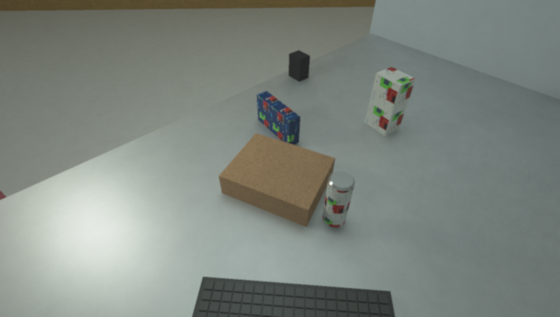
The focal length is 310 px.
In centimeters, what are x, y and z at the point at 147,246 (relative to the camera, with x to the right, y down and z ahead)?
(-28.3, 18.7, 66.3)

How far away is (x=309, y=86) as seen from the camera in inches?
45.09

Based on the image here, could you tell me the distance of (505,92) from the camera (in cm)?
112.1

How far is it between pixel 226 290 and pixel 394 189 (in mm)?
469

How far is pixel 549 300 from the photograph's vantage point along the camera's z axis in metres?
0.583

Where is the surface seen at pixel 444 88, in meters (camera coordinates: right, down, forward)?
(0.602, -0.258, 1.139)

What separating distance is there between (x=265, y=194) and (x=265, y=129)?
31.5 centimetres

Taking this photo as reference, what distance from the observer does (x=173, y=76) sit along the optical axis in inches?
96.74

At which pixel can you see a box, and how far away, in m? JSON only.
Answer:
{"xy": [389, 100], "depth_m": 0.867}

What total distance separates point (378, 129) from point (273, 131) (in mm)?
319

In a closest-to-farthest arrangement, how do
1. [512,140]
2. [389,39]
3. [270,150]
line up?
1. [270,150]
2. [512,140]
3. [389,39]

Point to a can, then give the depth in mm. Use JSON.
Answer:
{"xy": [337, 199], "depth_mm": 626}

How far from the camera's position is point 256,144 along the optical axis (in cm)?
80.7

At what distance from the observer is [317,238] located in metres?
0.679

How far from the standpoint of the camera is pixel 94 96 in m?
2.243

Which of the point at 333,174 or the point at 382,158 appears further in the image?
the point at 382,158

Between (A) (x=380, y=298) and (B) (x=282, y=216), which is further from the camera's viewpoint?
(B) (x=282, y=216)

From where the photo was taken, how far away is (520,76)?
3.745ft

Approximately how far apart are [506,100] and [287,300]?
1.040 meters
